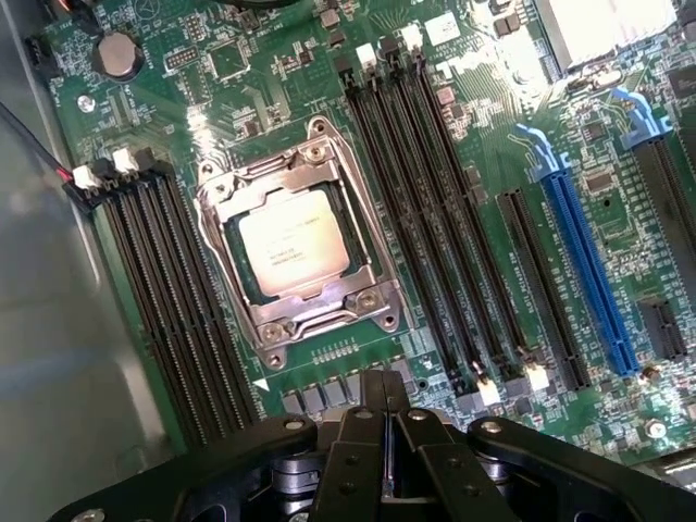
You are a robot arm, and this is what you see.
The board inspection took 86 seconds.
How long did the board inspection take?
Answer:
86 seconds
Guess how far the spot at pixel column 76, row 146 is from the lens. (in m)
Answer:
about 0.208 metres
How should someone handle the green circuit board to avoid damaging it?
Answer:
Hold it by its edges and ground yourself first to avoid static damage.
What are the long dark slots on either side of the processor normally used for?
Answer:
Holding memory modules
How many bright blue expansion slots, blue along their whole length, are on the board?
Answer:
One
